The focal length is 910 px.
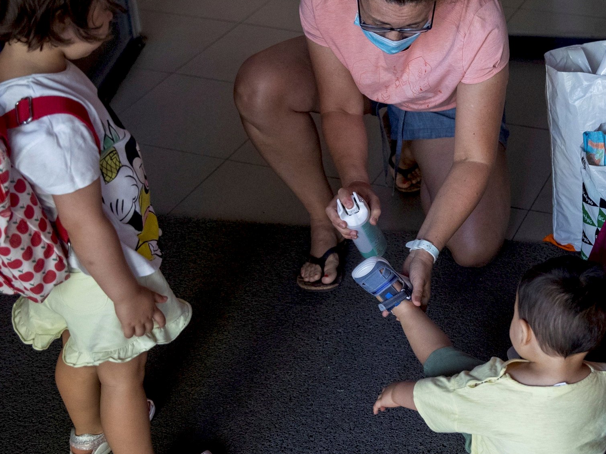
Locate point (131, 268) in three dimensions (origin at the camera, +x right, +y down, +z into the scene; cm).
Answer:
(-27, 7, 149)

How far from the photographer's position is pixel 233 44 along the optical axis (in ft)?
10.9

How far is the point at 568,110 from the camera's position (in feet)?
6.61

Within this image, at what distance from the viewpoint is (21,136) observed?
1.32 m

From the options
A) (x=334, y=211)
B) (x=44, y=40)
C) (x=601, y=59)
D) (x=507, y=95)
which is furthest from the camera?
(x=507, y=95)

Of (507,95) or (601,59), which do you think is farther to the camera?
(507,95)

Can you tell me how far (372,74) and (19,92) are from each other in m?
0.81

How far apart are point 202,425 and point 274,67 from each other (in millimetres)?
822

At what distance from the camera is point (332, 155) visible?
6.54ft

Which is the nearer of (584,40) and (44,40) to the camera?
(44,40)

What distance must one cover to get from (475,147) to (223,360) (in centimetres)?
72

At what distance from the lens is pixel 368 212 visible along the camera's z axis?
1.64 m

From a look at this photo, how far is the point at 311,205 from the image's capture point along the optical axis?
89.3 inches

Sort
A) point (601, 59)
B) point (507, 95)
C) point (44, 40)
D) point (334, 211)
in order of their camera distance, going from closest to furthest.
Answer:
point (44, 40) → point (334, 211) → point (601, 59) → point (507, 95)

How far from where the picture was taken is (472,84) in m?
1.81

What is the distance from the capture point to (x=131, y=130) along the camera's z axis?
287 centimetres

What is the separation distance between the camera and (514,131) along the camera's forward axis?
270 centimetres

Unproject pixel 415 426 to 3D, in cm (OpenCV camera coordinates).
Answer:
(22, 40, 182)

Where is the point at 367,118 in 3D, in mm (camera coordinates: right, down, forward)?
(209, -353, 2950)

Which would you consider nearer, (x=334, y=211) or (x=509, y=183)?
(x=334, y=211)

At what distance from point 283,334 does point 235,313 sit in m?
0.14

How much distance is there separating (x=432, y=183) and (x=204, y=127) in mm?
990

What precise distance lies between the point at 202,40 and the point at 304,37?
1215mm
